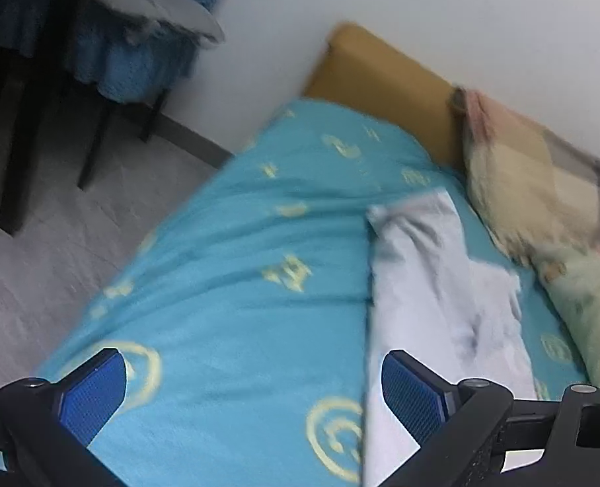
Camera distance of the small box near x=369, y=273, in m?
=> small box not visible
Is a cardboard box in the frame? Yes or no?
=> no
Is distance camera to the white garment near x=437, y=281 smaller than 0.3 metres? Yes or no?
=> no
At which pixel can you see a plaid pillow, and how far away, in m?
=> x=548, y=183, 1.039 metres
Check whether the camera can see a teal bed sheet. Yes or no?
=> yes
